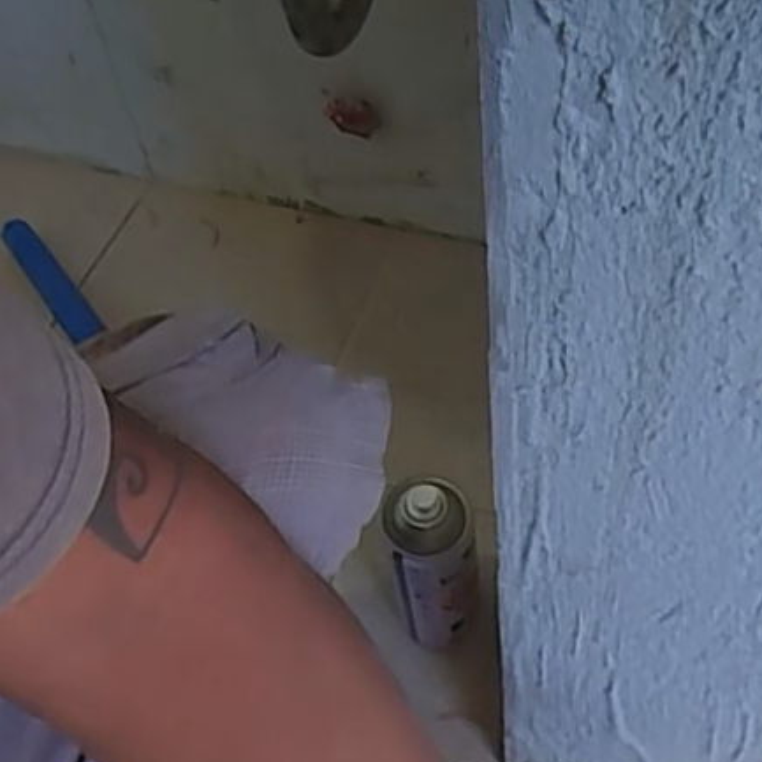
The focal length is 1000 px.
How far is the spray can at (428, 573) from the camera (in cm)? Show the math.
Edge pixels: (407, 479), (450, 644)
Real size: about 11.9 cm
Size in pixels = sqrt((450 - 407)^2 + (644 - 479)^2) = 171 px
Distance from the camera = focal length * real size / size in pixels = 1000 * 11.9 / 171 = 69.6 cm
